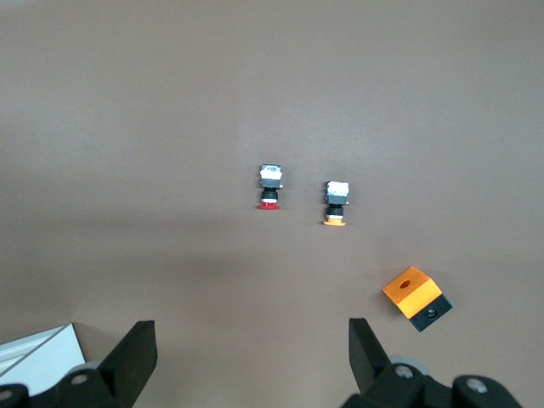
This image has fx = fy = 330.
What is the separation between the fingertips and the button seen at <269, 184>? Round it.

about 41 cm

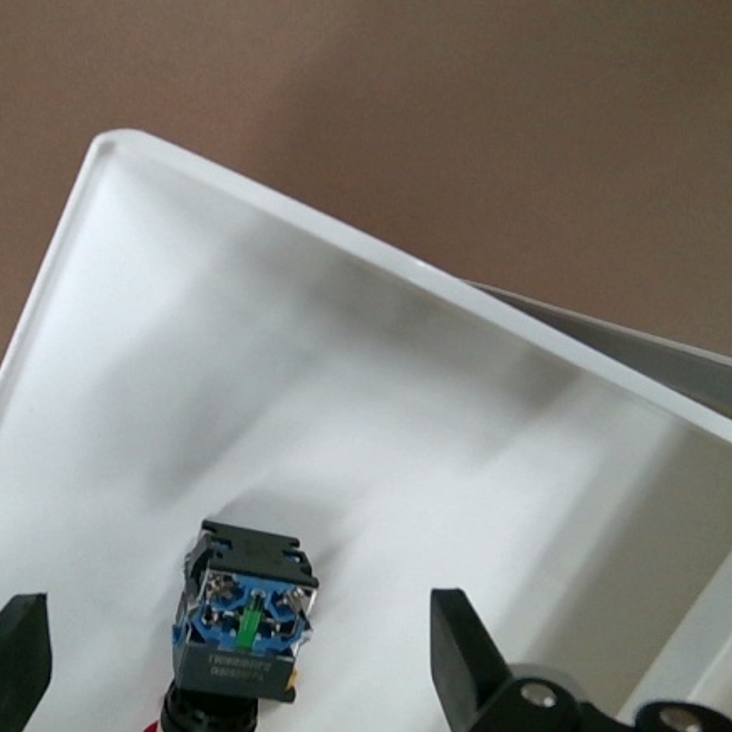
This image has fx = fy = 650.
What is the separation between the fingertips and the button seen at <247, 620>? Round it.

about 2 cm

